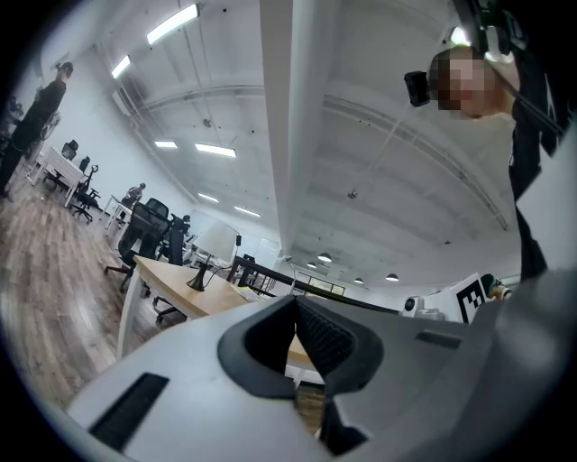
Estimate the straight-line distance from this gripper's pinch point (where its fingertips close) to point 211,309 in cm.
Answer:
53.2

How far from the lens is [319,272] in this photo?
21.942 ft

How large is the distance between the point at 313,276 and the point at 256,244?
10.499 feet

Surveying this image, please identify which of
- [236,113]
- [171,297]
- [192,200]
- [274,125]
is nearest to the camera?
[171,297]

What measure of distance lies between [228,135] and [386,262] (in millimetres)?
8294

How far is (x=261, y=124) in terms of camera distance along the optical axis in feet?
8.288

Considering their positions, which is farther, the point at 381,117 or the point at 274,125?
the point at 381,117

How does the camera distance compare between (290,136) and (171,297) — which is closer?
(171,297)

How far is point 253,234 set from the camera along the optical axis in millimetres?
6311

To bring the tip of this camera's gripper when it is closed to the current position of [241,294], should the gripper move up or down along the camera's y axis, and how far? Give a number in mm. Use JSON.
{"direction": "down", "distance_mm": 398}

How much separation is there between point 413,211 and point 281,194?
139.95 inches

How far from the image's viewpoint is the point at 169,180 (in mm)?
4323

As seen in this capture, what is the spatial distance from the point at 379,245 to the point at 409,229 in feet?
5.851

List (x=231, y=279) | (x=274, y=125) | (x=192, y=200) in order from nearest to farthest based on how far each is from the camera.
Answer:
(x=274, y=125), (x=231, y=279), (x=192, y=200)

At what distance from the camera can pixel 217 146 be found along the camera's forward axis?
2.497m

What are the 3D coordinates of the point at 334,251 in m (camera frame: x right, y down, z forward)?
(2.249, 1.054, 6.779)

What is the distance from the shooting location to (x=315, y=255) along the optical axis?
6.708 metres

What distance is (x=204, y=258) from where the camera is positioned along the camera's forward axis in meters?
2.158

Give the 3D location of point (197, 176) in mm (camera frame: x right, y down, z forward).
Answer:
(-4394, -2597, 5533)

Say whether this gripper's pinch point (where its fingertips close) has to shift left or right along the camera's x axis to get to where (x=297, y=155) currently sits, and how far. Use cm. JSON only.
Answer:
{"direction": "right", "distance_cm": 9.8}

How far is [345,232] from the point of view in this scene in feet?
17.601

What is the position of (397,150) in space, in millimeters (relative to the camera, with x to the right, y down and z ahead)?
(1910, -1443, 1860)

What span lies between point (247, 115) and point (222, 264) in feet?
10.330

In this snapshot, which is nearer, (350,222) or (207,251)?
(207,251)

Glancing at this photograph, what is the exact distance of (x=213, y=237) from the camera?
0.597 metres

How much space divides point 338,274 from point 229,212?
6328 millimetres

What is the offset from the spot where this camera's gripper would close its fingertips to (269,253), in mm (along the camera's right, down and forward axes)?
(-960, 956, 5961)
